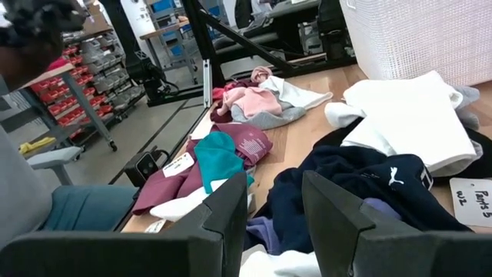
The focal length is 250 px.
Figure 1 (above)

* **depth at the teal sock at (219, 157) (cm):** 37
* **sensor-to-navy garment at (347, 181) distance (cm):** 22
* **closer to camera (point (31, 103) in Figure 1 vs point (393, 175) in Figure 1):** point (393, 175) in Figure 1
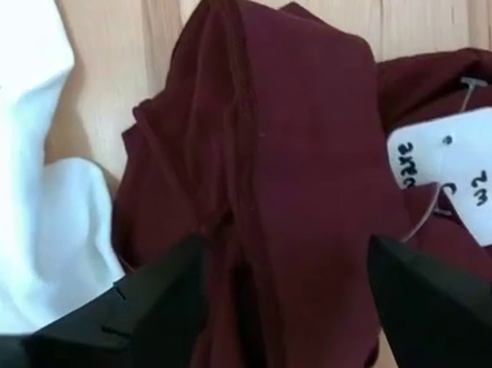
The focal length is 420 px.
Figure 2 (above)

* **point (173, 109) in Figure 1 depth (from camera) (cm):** 355
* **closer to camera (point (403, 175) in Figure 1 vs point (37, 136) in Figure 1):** point (403, 175) in Figure 1
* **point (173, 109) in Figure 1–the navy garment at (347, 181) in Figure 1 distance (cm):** 356
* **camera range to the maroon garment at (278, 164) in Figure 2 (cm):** 11
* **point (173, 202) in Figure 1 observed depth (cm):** 34
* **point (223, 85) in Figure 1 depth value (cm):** 78
